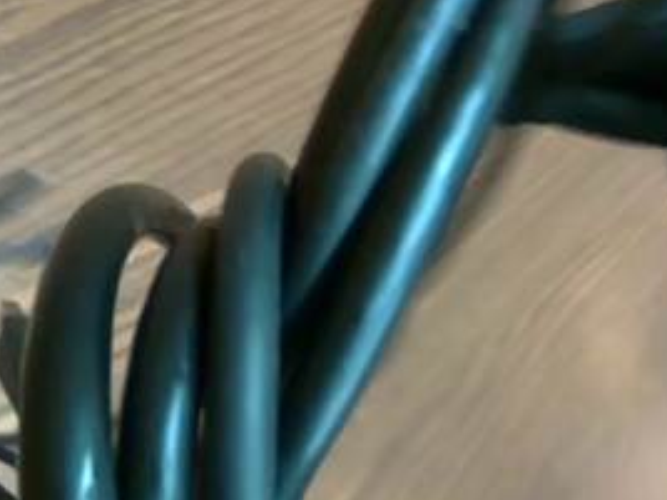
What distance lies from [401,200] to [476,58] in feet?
0.049

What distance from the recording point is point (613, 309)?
0.663 meters

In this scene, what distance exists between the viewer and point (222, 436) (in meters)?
0.069

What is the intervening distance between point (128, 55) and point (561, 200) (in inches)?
15.11

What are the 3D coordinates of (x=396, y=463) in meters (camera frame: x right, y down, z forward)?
(0.032, 0.115, 0.443)

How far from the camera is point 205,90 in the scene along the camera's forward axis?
43.2 centimetres

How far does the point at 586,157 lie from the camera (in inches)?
28.06

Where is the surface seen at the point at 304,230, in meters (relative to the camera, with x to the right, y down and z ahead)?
(-0.003, -0.002, 0.080)

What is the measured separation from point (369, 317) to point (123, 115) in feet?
1.097

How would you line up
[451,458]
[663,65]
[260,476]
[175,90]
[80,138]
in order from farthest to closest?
[451,458] > [175,90] > [80,138] > [663,65] > [260,476]

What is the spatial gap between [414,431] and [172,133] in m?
0.210

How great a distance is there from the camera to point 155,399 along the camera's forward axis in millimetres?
70

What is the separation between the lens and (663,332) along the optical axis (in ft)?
2.327

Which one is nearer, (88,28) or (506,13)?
(506,13)

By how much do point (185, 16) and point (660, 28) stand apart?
31.8 centimetres

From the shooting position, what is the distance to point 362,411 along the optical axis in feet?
1.432

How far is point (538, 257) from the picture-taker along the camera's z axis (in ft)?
2.010

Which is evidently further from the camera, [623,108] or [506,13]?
[623,108]

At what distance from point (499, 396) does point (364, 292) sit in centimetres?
46.7

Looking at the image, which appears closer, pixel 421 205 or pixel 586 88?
pixel 421 205

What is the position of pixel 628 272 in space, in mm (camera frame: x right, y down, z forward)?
(231, 19, 699)

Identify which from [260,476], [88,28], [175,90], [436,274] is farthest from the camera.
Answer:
[436,274]

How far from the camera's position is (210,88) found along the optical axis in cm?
43.5
